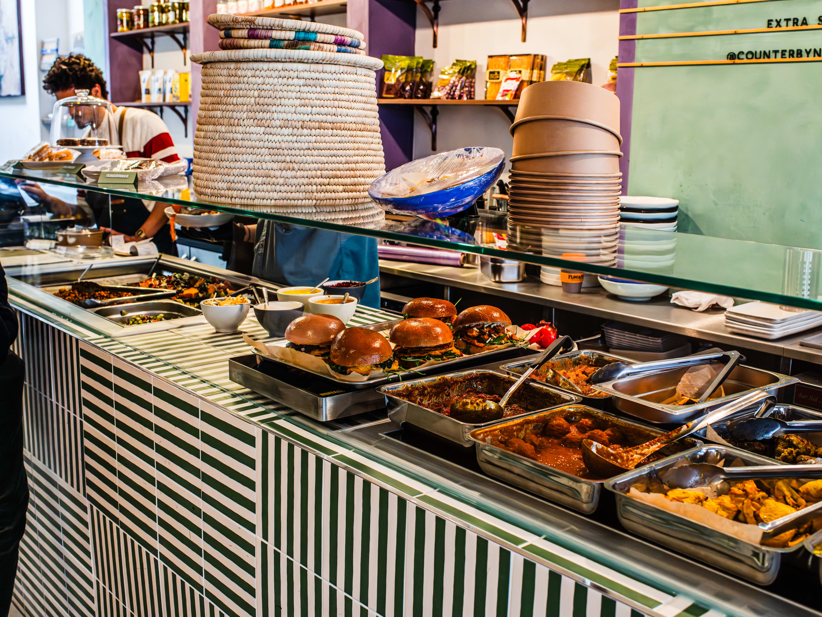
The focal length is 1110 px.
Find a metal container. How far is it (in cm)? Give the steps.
Position in the image: (416, 371)
Opposite edges: (268, 361), (519, 354)
Size in the image = sqrt((519 - 268)**2 + (361 - 354)**2) = 251 px
Actual size ~ 45.5 cm
Depth = focal length * actual size / size in the image = 1110 * 45.5 / 251 = 201.2 cm
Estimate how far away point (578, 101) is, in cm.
164.4
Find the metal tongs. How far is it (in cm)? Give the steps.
Position in the image: (670, 364)
Opposite edges: (588, 379), (744, 360)
Size in the image = sqrt((744 - 588)**2 + (379 - 360)**2) = 157 px
Actual size ~ 26.6 cm
Depth = focal length * actual size / size in the image = 1110 * 26.6 / 157 = 188.1 cm
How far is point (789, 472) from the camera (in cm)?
154.0
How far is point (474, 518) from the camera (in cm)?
161.1
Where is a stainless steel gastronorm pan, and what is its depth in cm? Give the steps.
Position in the image: (552, 475)
Opposite edges: (478, 462), (700, 444)
Size in the image = sqrt((700 - 478)**2 + (462 - 444)**2) = 223 px
Actual size ~ 33.0 cm
Depth = focal length * actual size / size in the image = 1110 * 33.0 / 223 = 164.3 cm
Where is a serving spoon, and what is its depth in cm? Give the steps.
Position in the image: (643, 451)
Opposite edges: (587, 467), (771, 395)
Size in the image = sqrt((771 - 587)**2 + (467 - 395)**2) = 198 px
Actual size ~ 29.1 cm
Depth = focal length * actual size / size in the image = 1110 * 29.1 / 198 = 163.1 cm
